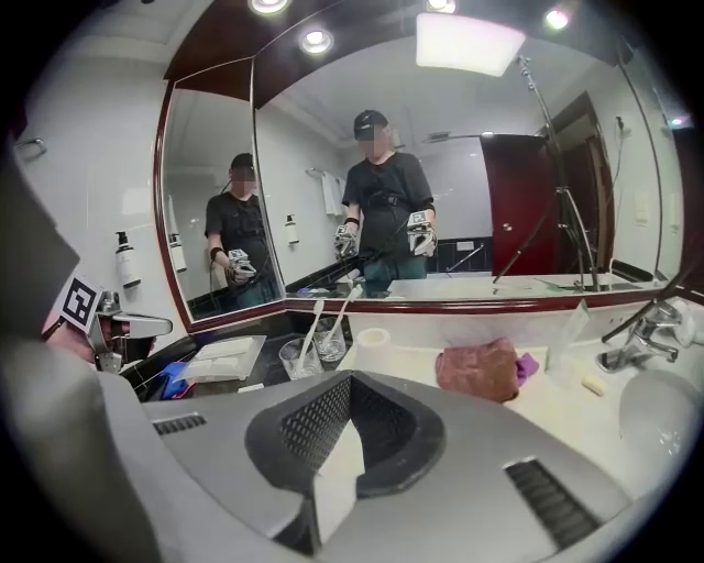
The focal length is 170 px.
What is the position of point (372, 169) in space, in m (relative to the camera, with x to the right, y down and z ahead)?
(0.103, -0.674, 0.848)

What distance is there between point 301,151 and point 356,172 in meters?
0.517

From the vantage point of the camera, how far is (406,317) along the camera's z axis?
0.372 meters

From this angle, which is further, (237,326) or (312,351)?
(237,326)

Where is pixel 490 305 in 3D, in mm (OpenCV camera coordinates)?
(284, 41, 291)

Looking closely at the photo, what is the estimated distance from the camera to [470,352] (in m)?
0.296

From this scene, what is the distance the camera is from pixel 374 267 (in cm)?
104.3

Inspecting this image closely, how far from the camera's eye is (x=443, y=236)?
2069 millimetres

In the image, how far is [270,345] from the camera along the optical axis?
0.509 meters

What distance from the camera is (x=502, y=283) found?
662mm

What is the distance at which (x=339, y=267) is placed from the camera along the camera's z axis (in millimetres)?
1497

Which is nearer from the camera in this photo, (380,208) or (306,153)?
(380,208)

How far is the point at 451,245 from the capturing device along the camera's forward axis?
7.089 feet

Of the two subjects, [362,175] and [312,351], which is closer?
[312,351]

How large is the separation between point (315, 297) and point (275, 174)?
0.833 metres

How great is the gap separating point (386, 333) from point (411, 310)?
0.091 meters

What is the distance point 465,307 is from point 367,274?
789mm

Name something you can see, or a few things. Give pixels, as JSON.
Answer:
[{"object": "cup", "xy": [293, 360]}]
